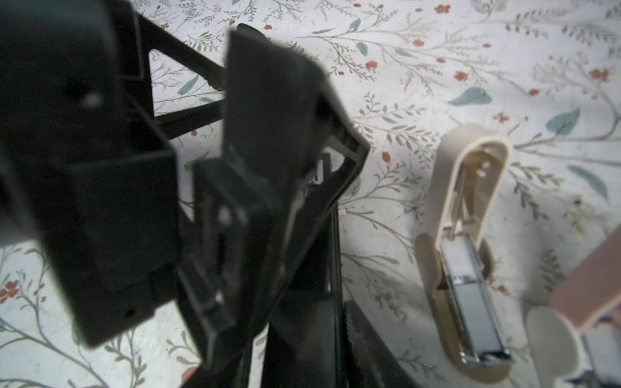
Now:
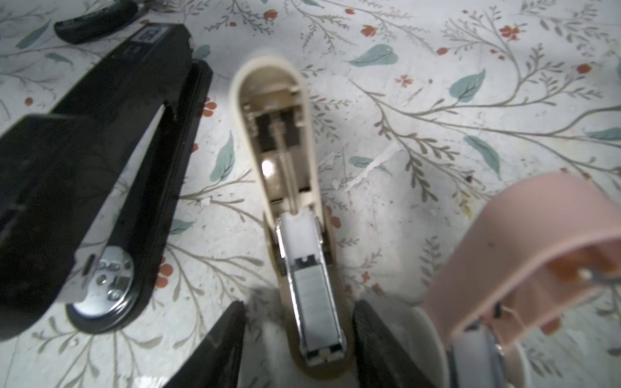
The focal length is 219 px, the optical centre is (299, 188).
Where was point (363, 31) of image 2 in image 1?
[456, 76]
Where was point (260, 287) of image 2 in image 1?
[399, 281]
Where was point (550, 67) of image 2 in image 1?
out of view
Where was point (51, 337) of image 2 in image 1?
hidden
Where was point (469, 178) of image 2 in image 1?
[577, 202]
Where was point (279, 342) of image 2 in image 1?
[423, 325]
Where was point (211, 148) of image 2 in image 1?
hidden
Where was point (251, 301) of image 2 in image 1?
[392, 290]
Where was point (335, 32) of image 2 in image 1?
[430, 77]
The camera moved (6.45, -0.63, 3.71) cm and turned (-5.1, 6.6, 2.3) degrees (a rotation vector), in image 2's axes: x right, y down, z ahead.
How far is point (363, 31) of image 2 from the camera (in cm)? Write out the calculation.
Same point in image 1: (456, 76)
Lens distortion: small, but non-square pixels can throw off triangulation
Depth ≈ 16.0 cm
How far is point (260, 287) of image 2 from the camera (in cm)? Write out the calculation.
Same point in image 1: (399, 281)
Lens distortion: small
Without the rotation = (399, 281) rotated by (5.1, -6.6, -2.3) degrees = (370, 252)
Shift in x = 370 - 260 = 110 px
Pixels from centre = 370 - 299 = 71 px
Depth = (focal length × move right - pixels from centre × move ahead) / shift = (219 × 6.45 - 71 × 3.71) / 110 = (1412.55 - 263.41) / 110 = 1149.14 / 110 = 10.4 cm
